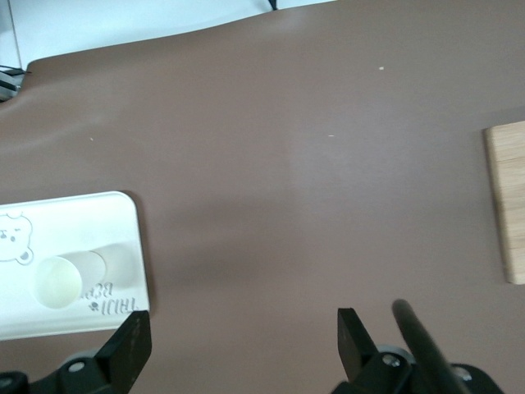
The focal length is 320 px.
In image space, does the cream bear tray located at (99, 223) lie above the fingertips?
Yes
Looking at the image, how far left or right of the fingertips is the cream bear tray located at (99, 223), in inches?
Left by 10.0 in
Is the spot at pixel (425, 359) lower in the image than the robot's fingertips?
Yes
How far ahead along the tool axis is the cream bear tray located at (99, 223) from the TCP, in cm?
35.2 cm
